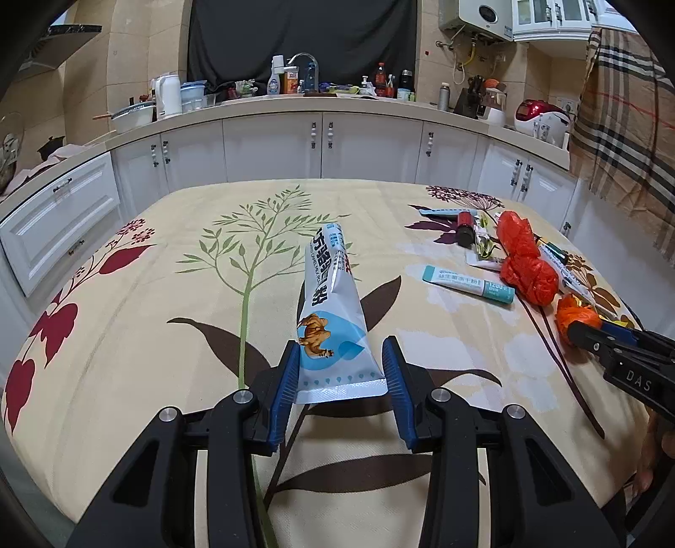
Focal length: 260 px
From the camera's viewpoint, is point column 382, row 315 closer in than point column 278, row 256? yep
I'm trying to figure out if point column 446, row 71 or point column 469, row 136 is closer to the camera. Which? point column 469, row 136
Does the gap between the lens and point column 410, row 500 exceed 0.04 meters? yep
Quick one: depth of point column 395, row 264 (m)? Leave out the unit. 0.242
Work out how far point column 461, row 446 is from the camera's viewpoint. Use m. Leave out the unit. 0.051
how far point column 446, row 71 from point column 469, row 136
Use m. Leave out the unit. 0.688
